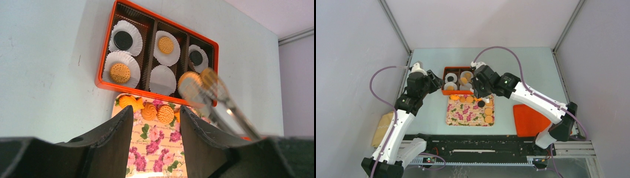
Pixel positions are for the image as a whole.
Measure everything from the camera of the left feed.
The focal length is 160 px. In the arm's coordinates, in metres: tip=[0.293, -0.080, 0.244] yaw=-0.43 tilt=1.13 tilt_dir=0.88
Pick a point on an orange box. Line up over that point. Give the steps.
Orange box: pixel (111, 86)
Where the gripper would land: (106, 115)
Error right in the image ≈ -0.002 m
Error up in the image ≈ 0.055 m
Image right, in the arm's axes = (cos(yaw), sin(yaw)) = (cos(-0.43), sin(-0.43)) = (0.909, -0.417)
Image up, in the arm's axes = (-sin(yaw), cos(yaw)) = (0.417, 0.909)
Move = error right · image right + error up · image up = -0.002 · (0.909, -0.417) + 0.055 · (0.417, 0.909) = (0.021, 0.051) m
Target = tip + move = (0.293, -0.080) + (0.021, 0.051) = (0.314, -0.029) m
Length of the move = √(0.021² + 0.051²) = 0.055 m
Lined up to begin with (within 0.02 m)? 0.055 ≥ 0.02, so no
